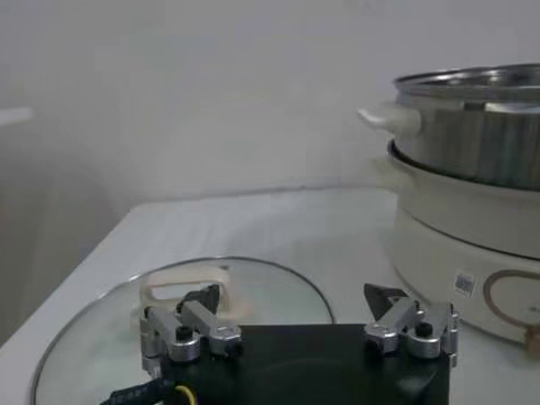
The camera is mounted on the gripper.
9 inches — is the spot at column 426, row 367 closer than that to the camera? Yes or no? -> Yes
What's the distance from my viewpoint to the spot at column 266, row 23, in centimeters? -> About 62.3 centimeters
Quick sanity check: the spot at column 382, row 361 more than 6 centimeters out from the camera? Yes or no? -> Yes
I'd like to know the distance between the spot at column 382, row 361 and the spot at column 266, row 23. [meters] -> About 0.608 meters
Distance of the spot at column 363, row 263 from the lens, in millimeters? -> About 464 millimeters
